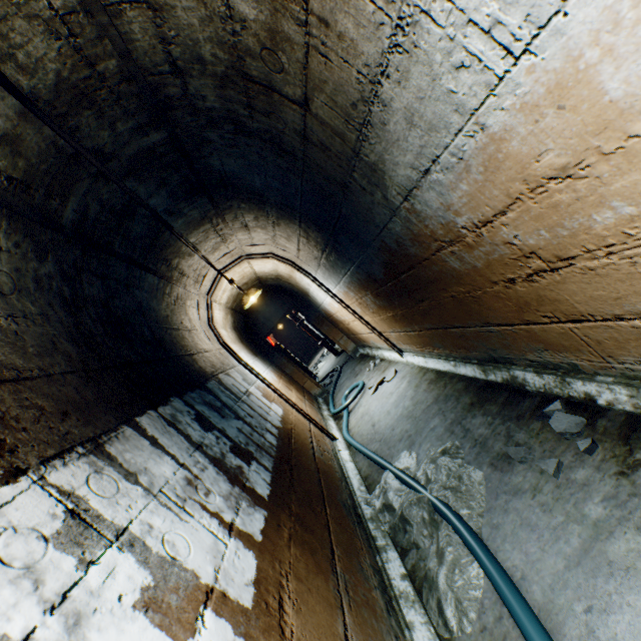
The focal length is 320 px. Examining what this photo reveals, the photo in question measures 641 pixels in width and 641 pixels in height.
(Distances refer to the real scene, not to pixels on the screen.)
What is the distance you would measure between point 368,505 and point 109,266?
2896 millimetres

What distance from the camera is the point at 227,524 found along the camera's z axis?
4.52ft

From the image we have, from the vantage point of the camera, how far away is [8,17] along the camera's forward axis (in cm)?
112

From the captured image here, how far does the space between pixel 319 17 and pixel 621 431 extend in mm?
2284

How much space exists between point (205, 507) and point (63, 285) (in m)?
1.42

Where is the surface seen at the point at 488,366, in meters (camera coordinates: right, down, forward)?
(1.45, 0.39, 2.77)

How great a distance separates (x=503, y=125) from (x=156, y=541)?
1717 mm

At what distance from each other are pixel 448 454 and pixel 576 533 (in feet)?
3.51

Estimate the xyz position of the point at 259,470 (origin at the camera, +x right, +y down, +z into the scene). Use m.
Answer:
(-0.39, 0.97, 2.07)

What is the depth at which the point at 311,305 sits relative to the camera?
8062 millimetres

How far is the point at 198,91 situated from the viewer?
5.54 feet

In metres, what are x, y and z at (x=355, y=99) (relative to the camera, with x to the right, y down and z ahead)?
(0.14, -0.91, 1.32)

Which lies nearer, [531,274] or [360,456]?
[531,274]

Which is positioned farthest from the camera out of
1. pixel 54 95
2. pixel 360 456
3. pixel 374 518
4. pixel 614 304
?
pixel 360 456

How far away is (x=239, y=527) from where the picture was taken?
55.9 inches

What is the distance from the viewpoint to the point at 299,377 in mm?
8273

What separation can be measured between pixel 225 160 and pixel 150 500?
2.17 m

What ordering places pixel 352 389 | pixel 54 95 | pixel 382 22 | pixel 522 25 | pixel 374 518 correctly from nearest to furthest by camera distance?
pixel 522 25, pixel 382 22, pixel 54 95, pixel 374 518, pixel 352 389

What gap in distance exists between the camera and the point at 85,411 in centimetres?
134

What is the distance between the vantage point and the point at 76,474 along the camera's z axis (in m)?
1.05

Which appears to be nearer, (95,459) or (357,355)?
(95,459)

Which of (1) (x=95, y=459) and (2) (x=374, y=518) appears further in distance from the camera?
(2) (x=374, y=518)

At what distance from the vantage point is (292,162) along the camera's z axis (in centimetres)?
212
